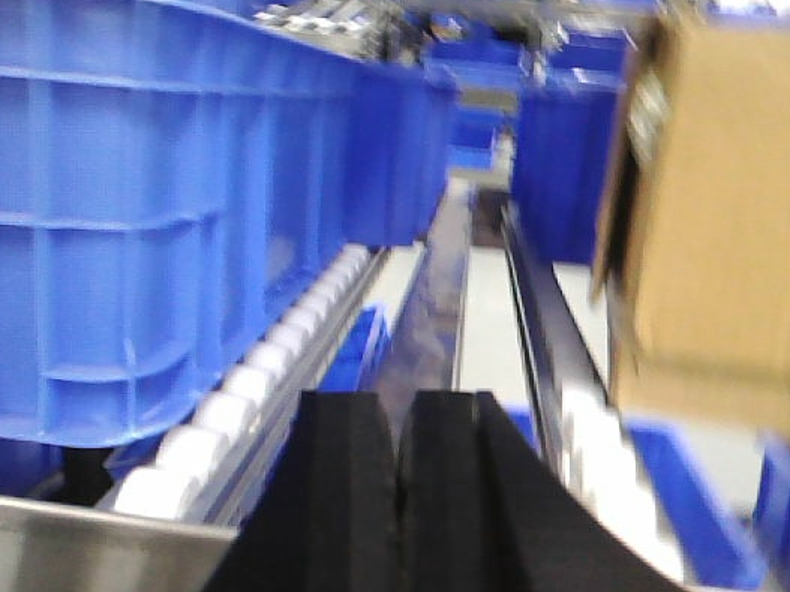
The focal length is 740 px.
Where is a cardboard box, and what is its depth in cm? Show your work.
Pixel: (736, 222)
Edges: (735, 24), (735, 370)
Apparent size = 370 - 24 = 346 px
Physical size: about 14.9 cm
Distance = focal length * physical size / apparent size = 740 * 14.9 / 346 = 31.9 cm
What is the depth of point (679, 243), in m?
0.327
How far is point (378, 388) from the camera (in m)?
0.327
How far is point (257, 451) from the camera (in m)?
0.322
